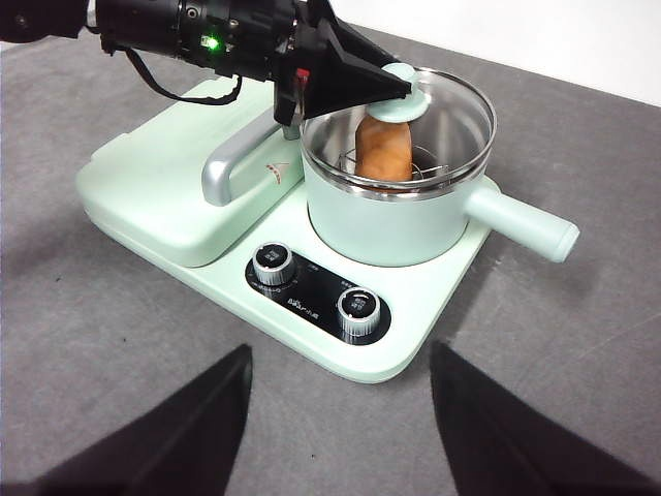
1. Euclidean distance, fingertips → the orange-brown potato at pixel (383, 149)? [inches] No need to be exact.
11
